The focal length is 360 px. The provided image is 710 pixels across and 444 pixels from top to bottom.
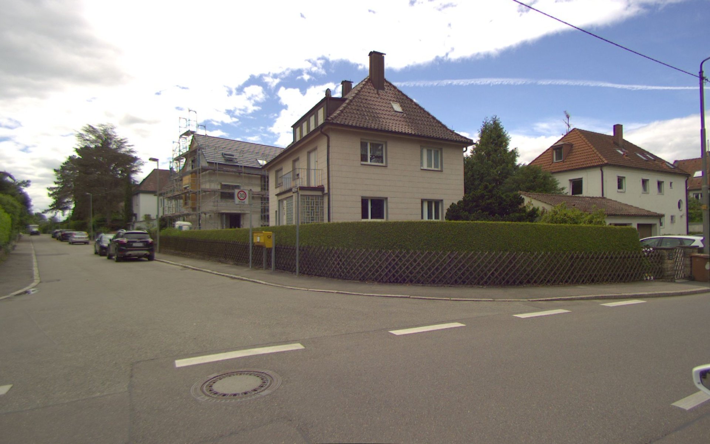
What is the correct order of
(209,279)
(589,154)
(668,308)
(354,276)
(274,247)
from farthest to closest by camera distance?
1. (589,154)
2. (274,247)
3. (209,279)
4. (354,276)
5. (668,308)

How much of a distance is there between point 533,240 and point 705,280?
686 cm

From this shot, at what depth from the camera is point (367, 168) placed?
729 inches

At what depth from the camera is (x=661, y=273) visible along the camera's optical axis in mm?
12311

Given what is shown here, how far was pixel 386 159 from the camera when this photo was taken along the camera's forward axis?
1906 centimetres

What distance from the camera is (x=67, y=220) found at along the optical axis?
78.0 metres

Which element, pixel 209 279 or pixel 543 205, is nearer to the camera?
pixel 209 279

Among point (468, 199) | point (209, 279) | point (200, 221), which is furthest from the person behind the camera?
point (200, 221)

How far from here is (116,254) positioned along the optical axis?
19533 mm

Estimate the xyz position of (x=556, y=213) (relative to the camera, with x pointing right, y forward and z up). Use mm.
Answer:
(9754, 17834, 528)

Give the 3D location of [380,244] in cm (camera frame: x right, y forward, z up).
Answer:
(70, 1112, -56)

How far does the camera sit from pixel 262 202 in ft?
128

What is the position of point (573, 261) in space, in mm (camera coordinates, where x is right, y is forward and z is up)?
(6659, 11217, -1096)

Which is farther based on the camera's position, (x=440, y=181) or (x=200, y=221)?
(x=200, y=221)

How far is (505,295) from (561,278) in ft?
9.25

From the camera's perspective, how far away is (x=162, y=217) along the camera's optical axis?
43652 mm

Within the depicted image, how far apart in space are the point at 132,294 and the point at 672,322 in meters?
11.7

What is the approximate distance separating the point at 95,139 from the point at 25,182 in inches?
431

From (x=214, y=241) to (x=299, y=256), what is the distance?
765 cm

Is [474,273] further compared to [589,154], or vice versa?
[589,154]

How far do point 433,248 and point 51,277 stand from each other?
44.1ft

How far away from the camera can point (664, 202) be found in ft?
108

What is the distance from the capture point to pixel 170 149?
133 ft
